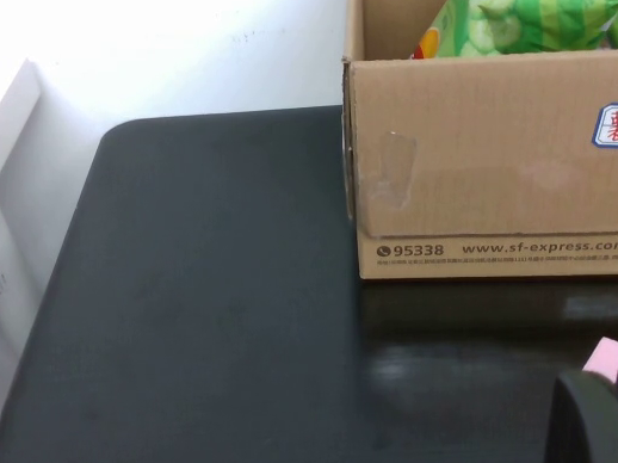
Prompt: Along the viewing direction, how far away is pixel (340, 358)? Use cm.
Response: 41.0

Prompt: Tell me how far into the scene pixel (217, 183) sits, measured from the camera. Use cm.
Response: 55.7

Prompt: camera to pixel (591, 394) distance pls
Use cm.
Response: 9.8

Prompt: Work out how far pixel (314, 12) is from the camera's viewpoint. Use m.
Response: 0.628

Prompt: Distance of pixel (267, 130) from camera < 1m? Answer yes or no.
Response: yes

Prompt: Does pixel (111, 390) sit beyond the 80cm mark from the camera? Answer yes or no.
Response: no

